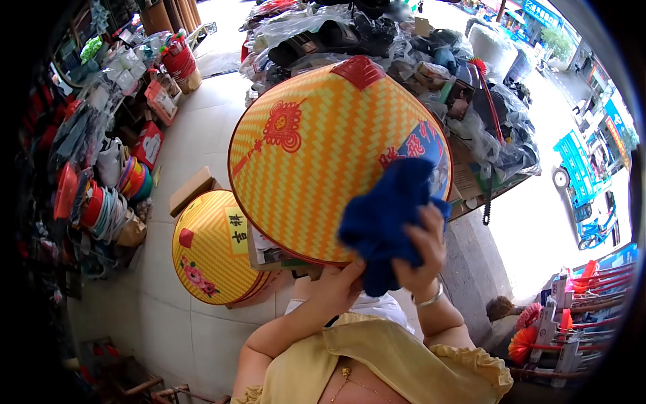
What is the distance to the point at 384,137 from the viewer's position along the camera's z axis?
0.23m

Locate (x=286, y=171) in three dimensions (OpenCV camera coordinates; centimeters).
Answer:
(-5.3, -3.1, 25.6)

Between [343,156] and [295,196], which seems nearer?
[343,156]

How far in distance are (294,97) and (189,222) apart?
519 mm

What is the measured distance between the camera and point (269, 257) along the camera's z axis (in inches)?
16.04

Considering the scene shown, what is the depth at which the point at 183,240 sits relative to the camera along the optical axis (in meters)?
0.47

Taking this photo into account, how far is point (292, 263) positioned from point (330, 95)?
1.042 ft

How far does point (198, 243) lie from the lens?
1.617 ft

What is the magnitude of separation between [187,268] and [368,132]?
2.082ft

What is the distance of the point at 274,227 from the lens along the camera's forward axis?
27.9cm

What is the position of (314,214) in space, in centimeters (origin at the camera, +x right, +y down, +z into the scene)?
(-1.7, 2.4, 25.8)

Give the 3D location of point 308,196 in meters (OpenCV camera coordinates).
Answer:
(-0.025, 0.001, 0.255)

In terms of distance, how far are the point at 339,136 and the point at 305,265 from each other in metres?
0.28

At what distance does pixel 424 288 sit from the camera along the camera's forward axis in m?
0.25

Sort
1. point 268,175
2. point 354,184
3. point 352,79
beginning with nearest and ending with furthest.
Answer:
point 352,79 < point 354,184 < point 268,175

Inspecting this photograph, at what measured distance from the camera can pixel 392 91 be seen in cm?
22.6

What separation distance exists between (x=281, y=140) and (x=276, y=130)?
1.9 cm

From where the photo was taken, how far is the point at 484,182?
470 millimetres

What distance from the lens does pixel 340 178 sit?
0.24 m

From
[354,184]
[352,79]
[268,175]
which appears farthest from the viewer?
[268,175]

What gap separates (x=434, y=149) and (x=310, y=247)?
240 mm
